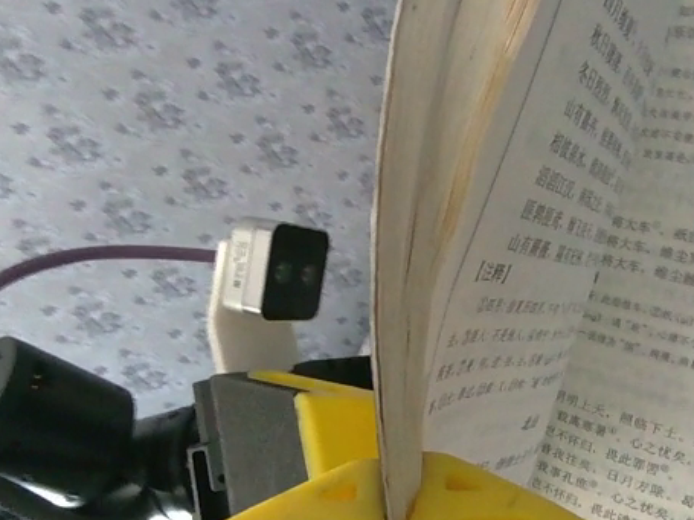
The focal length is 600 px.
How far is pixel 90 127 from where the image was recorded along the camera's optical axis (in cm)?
60.3

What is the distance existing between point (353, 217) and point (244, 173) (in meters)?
0.140

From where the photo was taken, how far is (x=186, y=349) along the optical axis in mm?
703

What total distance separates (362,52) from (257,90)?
0.128m

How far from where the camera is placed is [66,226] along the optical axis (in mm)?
622

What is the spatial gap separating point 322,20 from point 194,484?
563 millimetres

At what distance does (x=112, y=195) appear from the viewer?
2.061 ft

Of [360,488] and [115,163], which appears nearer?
[360,488]

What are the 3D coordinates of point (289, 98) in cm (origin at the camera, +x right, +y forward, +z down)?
(-6.3, 66.0, -17.8)

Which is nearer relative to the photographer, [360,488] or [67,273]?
[360,488]

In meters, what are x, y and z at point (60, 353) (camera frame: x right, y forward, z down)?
(-0.306, 0.657, 0.100)

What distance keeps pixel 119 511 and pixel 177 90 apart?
1.493 feet

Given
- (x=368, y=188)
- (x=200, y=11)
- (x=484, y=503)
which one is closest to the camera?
(x=484, y=503)

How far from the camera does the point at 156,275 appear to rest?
0.666 m

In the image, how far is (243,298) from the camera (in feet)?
0.826

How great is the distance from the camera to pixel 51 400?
0.246 metres

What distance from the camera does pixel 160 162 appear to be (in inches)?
24.99

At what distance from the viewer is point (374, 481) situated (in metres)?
0.082

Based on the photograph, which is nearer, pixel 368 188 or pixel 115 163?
pixel 115 163

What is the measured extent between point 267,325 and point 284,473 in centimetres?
10.1

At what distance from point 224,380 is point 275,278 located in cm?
7.3

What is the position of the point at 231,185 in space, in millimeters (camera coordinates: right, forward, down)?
(-126, 665, -82)

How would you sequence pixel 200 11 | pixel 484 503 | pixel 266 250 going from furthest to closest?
pixel 200 11 → pixel 266 250 → pixel 484 503
